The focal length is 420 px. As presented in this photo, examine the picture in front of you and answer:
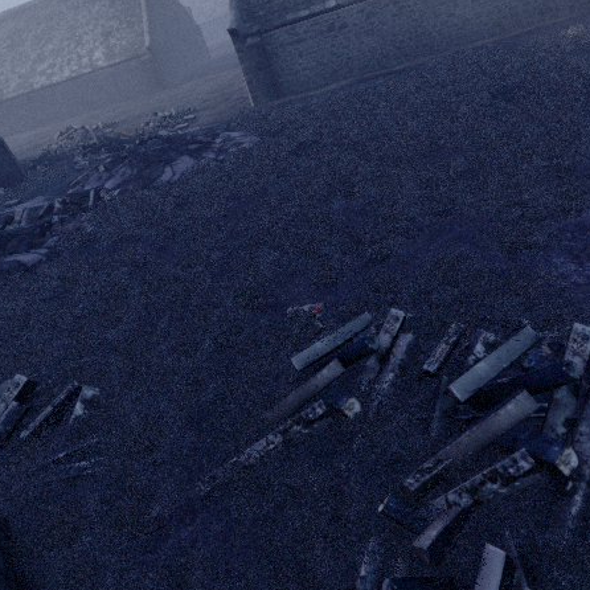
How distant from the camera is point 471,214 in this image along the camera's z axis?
7.22 metres

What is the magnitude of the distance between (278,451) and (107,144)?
20.2m

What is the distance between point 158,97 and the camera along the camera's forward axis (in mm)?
33282

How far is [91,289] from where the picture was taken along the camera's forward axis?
906cm

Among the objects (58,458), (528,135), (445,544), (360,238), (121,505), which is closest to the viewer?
(445,544)

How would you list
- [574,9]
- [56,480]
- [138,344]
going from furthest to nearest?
[574,9] → [138,344] → [56,480]

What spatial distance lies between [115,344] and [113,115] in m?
30.6

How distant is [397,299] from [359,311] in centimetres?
55

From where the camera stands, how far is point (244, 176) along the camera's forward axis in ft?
37.5

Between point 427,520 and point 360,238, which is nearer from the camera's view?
point 427,520

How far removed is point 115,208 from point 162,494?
964cm

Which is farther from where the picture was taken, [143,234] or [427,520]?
[143,234]

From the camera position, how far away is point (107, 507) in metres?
4.51

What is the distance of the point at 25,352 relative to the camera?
23.7ft

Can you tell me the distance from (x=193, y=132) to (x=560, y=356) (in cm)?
1672

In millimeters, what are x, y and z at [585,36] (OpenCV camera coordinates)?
(9424, -8378, 13295)

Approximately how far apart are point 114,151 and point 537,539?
21.9m

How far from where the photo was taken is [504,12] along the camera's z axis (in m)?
17.2

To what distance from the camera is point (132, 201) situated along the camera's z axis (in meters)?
12.9

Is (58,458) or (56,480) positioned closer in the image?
(56,480)

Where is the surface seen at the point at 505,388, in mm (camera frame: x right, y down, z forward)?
(2112, 930, 4149)

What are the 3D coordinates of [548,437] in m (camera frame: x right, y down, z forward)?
(2.14, 1.20, 3.49)

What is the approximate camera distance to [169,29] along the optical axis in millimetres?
38537
